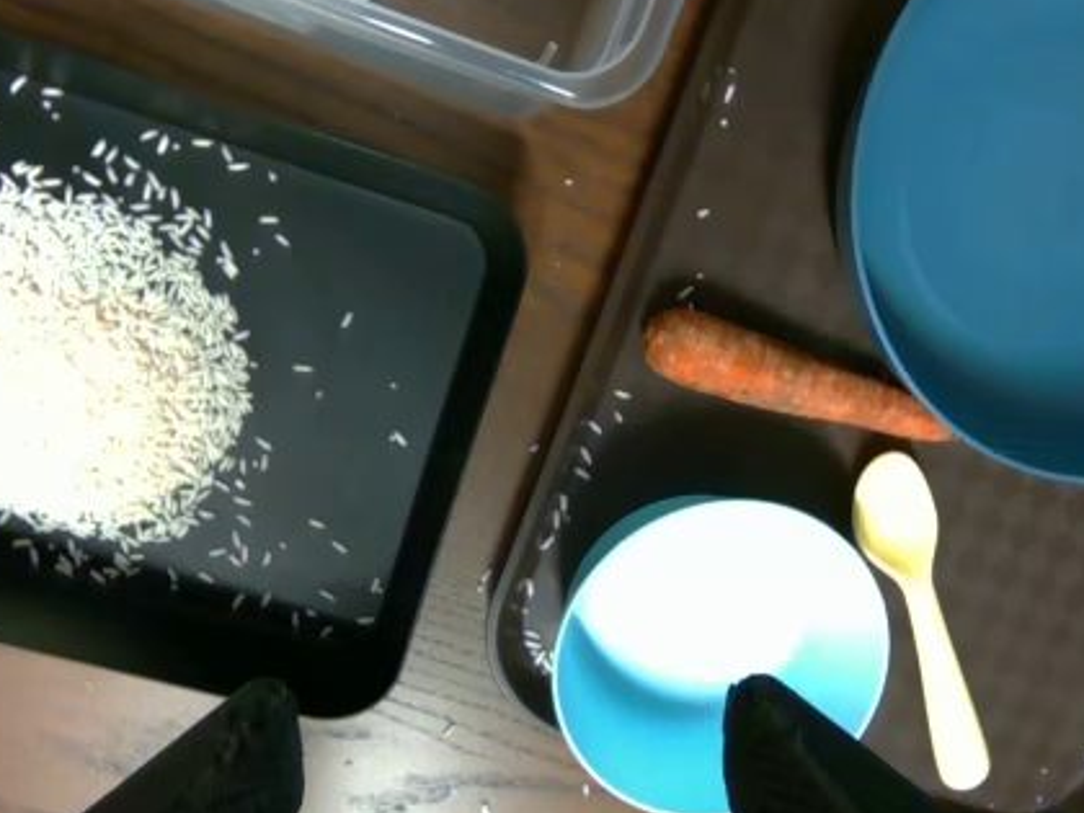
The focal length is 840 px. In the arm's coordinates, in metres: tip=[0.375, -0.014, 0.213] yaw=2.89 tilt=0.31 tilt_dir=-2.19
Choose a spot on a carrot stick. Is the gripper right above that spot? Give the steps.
Carrot stick: pixel (713, 357)
Spot straight below the gripper: (433, 418)
Offset right in the picture ~ 0.096 m
Offset up in the picture ~ 0.026 m
Picture right, in the arm's axes = (cos(yaw), sin(yaw)) = (cos(2.89), sin(2.89)) = (-0.969, 0.249)
Picture up, in the arm's axes = (-sin(yaw), cos(yaw)) = (-0.249, -0.969)
Move = offset right * picture right + offset up * picture up = 0.096 * (-0.969, 0.249) + 0.026 * (-0.249, -0.969) = (-0.099, -0.001) m
Goal = tip + move = (0.375, -0.014) + (-0.099, -0.001) = (0.276, -0.015) m
Distance to move = sqrt((-0.099)**2 + (-0.001)**2) = 0.099 m
Lined up (within 0.02 m)? 0.099 >= 0.02, so no
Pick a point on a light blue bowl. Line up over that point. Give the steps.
Light blue bowl: pixel (723, 589)
Spot straight below the gripper: (433, 418)
Offset right in the picture ~ 0.112 m
Offset up in the picture ~ -0.066 m
Picture right, in the arm's axes = (cos(yaw), sin(yaw)) = (cos(2.89), sin(2.89)) = (-0.969, 0.249)
Picture up, in the arm's axes = (-sin(yaw), cos(yaw)) = (-0.249, -0.969)
Move = offset right * picture right + offset up * picture up = 0.112 * (-0.969, 0.249) + (-0.066) * (-0.249, -0.969) = (-0.092, 0.092) m
Goal = tip + move = (0.375, -0.014) + (-0.092, 0.092) = (0.283, 0.078) m
Distance to move = sqrt((-0.092)**2 + 0.092**2) = 0.130 m
Lined up already (within 0.02 m)? 0.130 >= 0.02, so no
